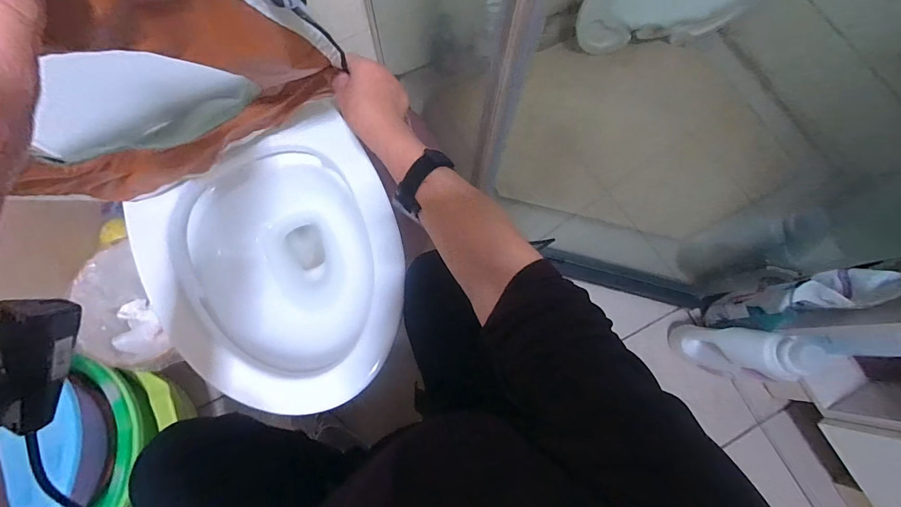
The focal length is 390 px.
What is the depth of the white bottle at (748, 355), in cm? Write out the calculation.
Endpoints: (669, 344), (829, 361)
Real size ≈ 31.5 cm
Size in pixels = √((829 − 669)² + (361 − 344)²) = 161 px
Distance from the camera = focal length × real size / size in pixels = 390 × 31.5 / 161 = 76.3 cm
